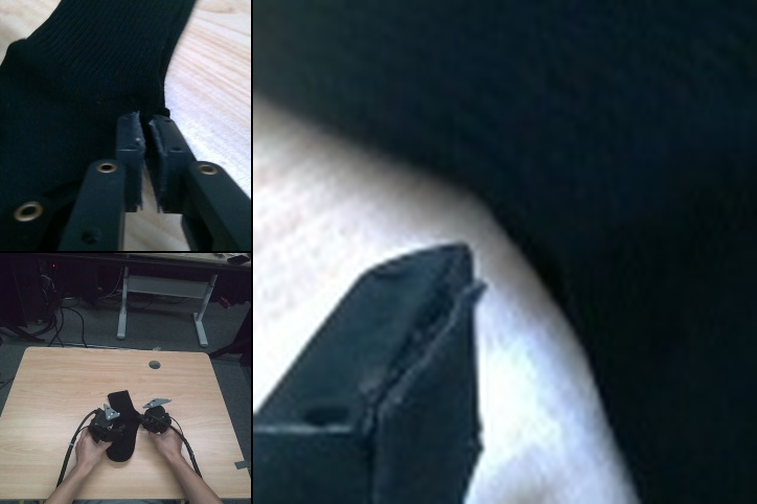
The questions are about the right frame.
### How far is point (567, 266) from me, looking through this camera? (Unit: metres) Just the number.
0.111

### How far is point (351, 160) from me, looking through this camera? (Unit: metres) Just the number.
0.141

### How far is point (673, 247) from me, looking through this camera? (Unit: metres) Just the number.
0.109

